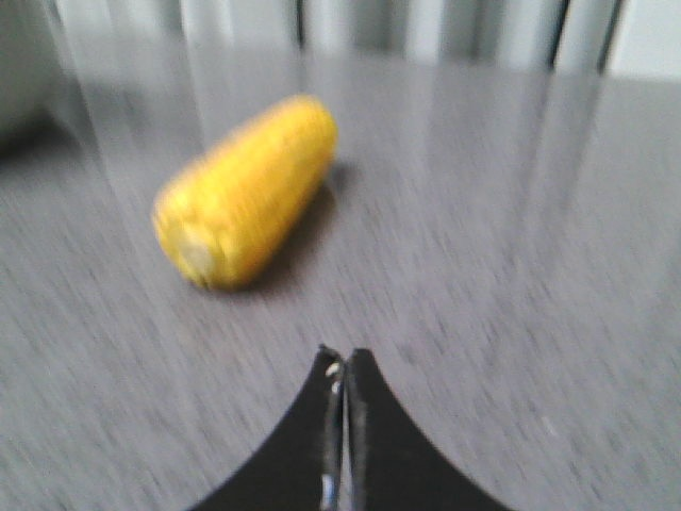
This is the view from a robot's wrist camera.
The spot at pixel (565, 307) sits 239 mm from the camera.
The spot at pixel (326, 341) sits 215 mm from the camera.
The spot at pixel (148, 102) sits 470 mm from the camera.
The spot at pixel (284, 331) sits 220 mm from the camera.
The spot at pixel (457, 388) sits 196 mm from the camera.
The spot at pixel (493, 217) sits 309 mm from the camera.
